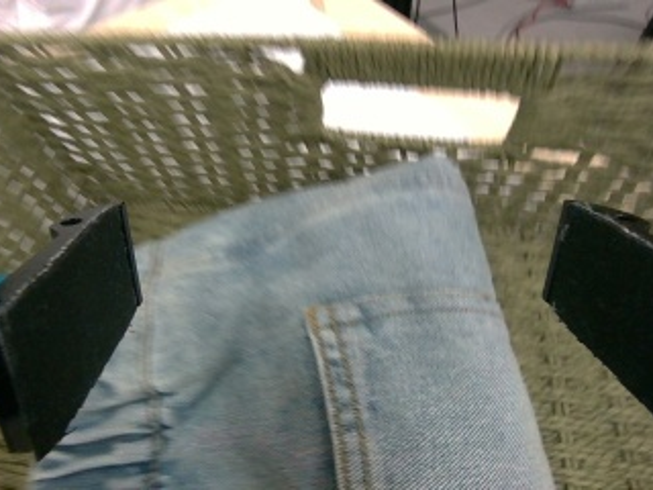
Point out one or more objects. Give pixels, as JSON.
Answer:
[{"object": "back pocket", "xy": [415, 399]}]

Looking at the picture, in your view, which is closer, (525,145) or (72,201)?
(525,145)

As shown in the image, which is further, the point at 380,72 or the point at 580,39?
the point at 580,39

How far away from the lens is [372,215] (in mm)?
177

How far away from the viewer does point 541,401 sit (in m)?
0.207

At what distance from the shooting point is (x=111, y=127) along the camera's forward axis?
217 mm

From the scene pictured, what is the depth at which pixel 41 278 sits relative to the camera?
0.204ft

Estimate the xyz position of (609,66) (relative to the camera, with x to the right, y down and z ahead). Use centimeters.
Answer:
(9.8, -6.2, 15.7)

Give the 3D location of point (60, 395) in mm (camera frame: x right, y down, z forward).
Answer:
(-41, 23, 65)

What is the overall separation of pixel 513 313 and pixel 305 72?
0.156 meters

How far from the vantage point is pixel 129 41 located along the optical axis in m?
0.178

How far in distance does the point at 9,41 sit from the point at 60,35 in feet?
0.078

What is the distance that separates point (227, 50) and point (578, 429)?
0.723ft

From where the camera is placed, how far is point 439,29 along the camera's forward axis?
1.546 m

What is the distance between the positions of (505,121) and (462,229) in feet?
0.601

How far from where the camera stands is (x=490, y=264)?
248 millimetres

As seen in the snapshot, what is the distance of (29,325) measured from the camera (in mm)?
59

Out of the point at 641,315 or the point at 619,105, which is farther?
the point at 619,105
